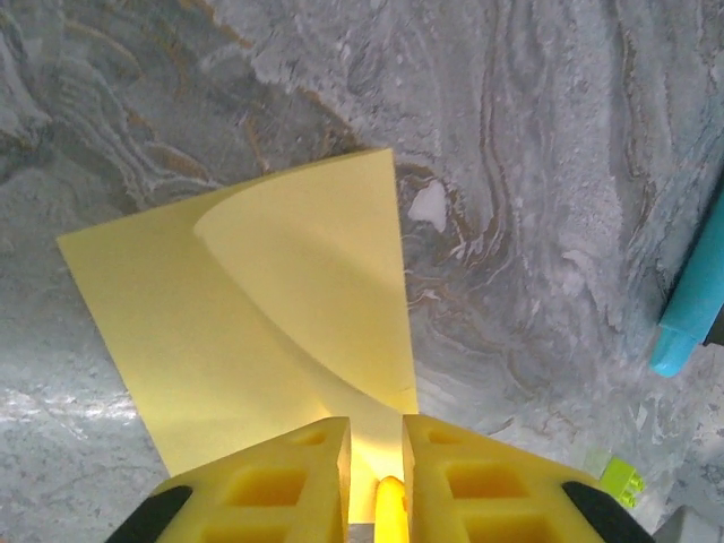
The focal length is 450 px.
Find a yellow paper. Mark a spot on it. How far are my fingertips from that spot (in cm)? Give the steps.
Where the fingertips would meet: at (373, 439), depth ~ 9.3 cm
Yellow paper: at (247, 304), depth ~ 13.4 cm
Ahead = object depth - fingertip depth = 13.4 - 9.3 = 4.1 cm
Right of the fingertips ~ -3.8 cm
Down from the fingertips ~ -2.5 cm
Total distance = sqrt(ahead**2 + right**2 + down**2) = sqrt(4.1**2 + (-3.8)**2 + (-2.5)**2) = 6.1 cm
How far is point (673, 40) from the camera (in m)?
0.254
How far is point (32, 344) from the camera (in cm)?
10.6
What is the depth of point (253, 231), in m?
0.129
